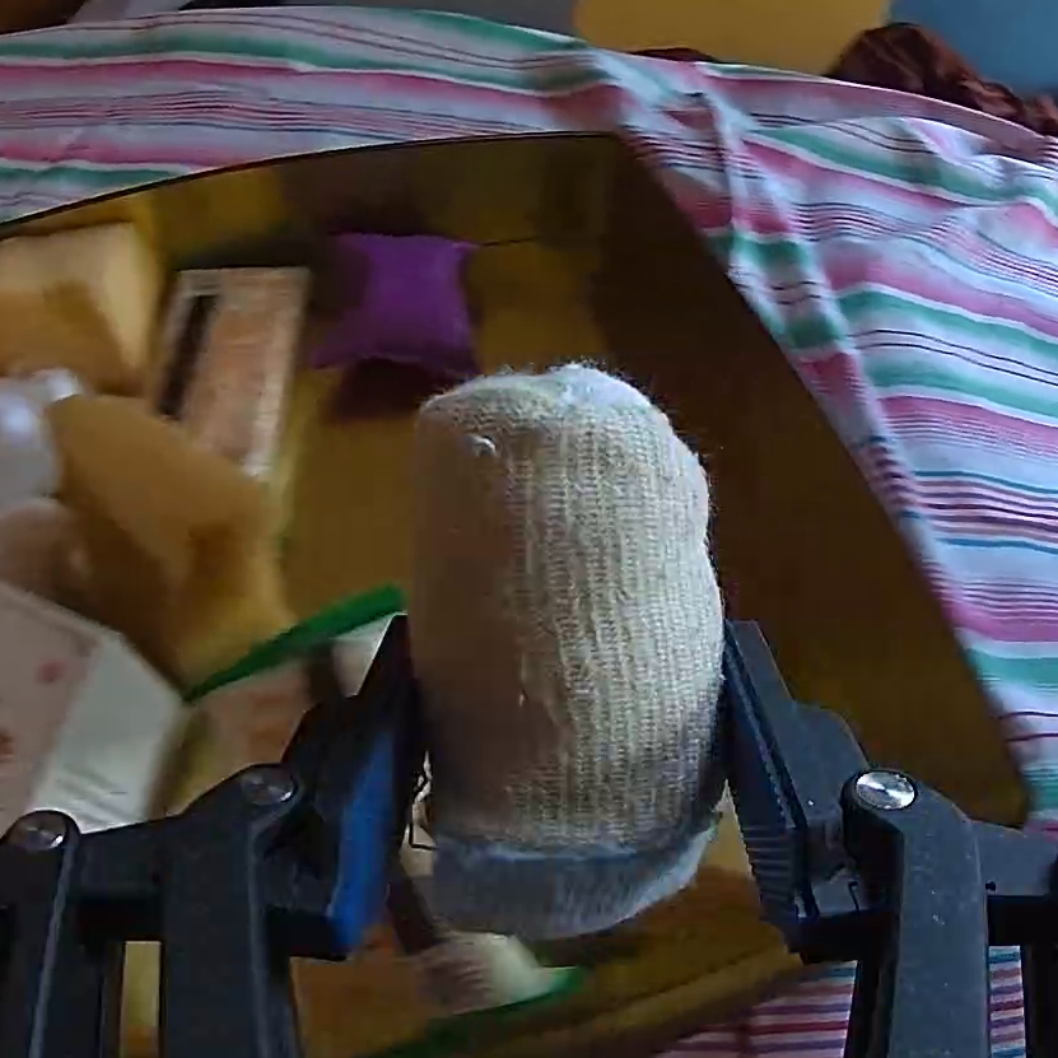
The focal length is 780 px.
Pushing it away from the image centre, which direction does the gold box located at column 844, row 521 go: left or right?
right
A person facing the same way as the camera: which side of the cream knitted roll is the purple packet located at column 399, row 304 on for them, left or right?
left
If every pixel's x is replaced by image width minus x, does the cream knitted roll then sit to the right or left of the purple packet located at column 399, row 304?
left
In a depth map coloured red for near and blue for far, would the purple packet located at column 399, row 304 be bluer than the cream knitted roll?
yes
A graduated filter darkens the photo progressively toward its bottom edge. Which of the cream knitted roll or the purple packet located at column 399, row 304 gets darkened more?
the cream knitted roll
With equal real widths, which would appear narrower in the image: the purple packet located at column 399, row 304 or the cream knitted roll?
the purple packet
